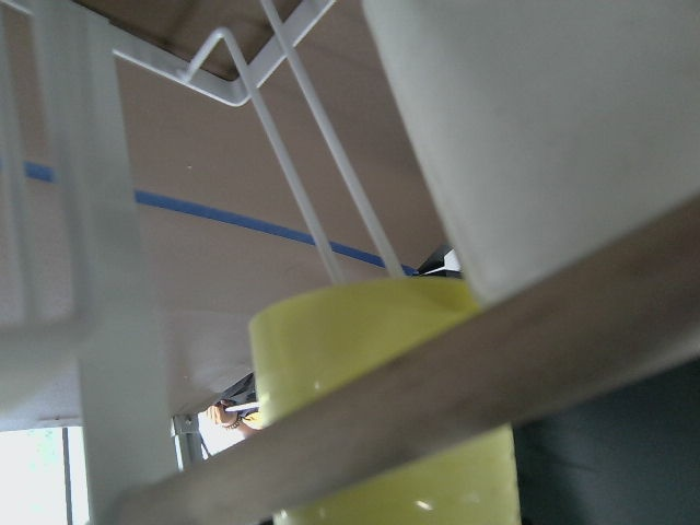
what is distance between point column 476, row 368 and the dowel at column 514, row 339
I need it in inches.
0.2 in.
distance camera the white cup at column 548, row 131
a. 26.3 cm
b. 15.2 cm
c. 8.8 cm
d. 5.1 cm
c.
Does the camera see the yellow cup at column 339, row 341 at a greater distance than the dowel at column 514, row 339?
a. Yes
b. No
a.
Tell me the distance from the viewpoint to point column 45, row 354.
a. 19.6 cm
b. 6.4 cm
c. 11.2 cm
c.
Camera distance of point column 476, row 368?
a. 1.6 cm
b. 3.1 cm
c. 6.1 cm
c.
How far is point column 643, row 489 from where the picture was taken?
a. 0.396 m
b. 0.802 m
a.
